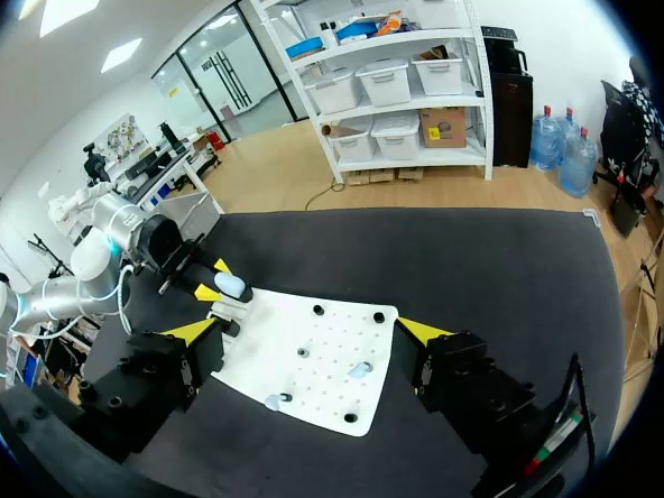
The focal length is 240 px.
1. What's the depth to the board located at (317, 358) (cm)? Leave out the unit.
26.1
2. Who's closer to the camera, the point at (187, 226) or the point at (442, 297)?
point at (442, 297)
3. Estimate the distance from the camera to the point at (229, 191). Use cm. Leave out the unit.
253.9
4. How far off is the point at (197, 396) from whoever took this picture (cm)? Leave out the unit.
26.5
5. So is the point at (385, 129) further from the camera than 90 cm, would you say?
yes
